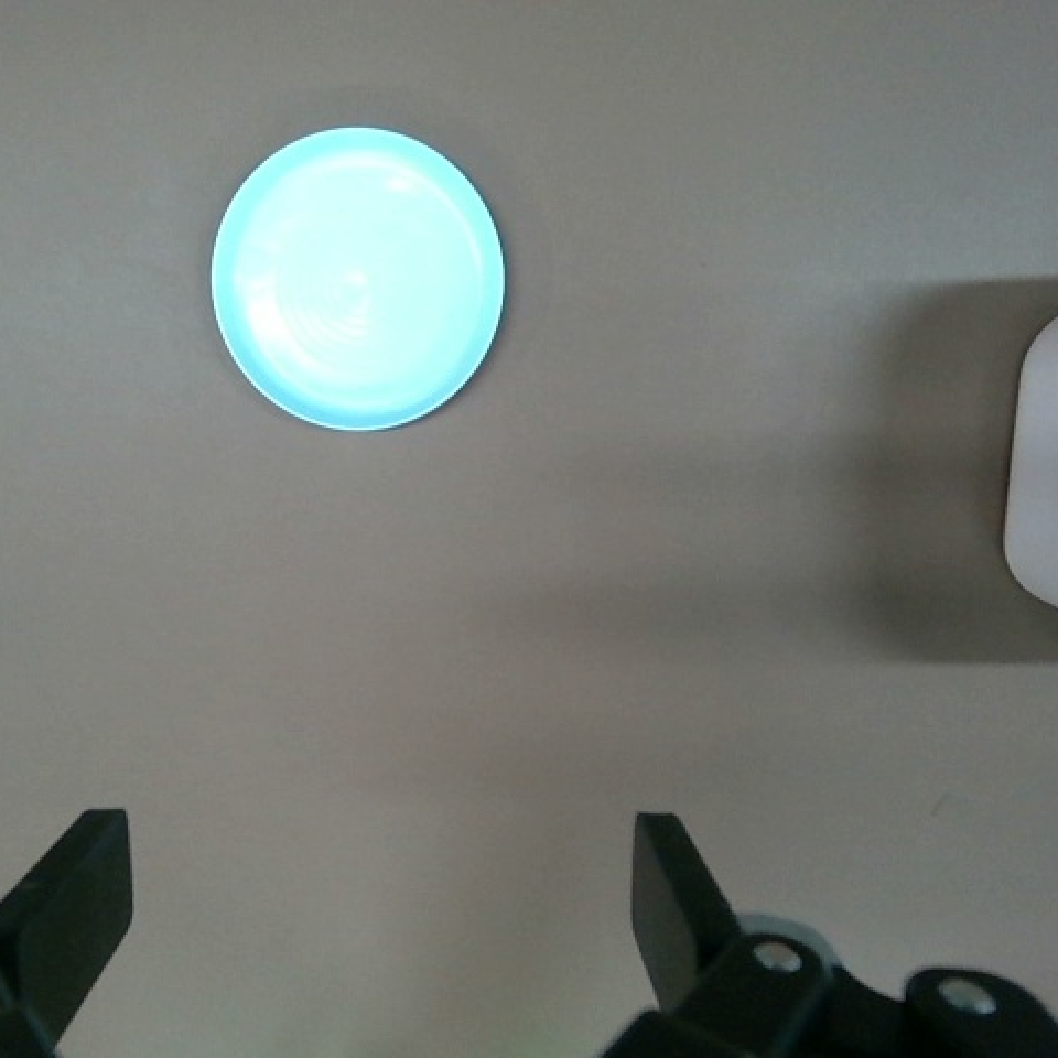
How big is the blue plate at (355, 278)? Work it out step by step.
Real size ≈ 18.6 cm
Edges: (358, 128), (358, 430)
Size in pixels = 430 - 128 = 302 px
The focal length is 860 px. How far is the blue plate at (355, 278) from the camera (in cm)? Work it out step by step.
Distance from the camera = focal length × real size / size in pixels = 860 × 18.6 / 302 = 53.0 cm
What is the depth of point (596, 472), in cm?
57.6
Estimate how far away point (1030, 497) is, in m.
0.534
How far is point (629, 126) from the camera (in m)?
0.535
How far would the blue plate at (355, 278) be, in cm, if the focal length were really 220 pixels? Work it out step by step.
Distance from the camera = focal length × real size / size in pixels = 220 × 18.6 / 302 = 13.5 cm
